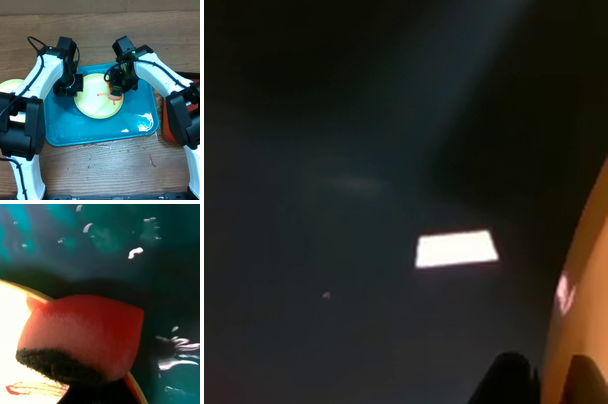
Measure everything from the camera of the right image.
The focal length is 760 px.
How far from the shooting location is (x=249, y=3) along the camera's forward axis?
0.320 ft

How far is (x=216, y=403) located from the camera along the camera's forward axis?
5.31 inches

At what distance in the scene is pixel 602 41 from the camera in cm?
9.6

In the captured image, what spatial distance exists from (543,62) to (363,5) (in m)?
0.025

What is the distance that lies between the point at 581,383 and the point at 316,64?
2.05 inches

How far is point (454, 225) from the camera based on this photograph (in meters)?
0.115

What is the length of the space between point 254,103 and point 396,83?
0.062ft

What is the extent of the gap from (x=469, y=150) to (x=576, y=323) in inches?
1.16

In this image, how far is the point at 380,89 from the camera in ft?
0.339

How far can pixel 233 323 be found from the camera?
4.94 inches

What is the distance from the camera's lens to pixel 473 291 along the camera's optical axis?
0.398ft

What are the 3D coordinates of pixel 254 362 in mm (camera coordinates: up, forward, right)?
(-25, 130, -23)

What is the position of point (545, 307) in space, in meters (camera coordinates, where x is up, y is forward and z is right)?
(-0.017, 0.123, 0.023)

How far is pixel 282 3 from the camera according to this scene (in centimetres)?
9.7

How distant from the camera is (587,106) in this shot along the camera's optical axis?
10.3cm

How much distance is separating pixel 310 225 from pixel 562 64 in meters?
0.044

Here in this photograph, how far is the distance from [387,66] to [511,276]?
0.130ft

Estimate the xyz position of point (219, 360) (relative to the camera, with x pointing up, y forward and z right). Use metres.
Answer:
(-0.025, 0.130, -0.029)
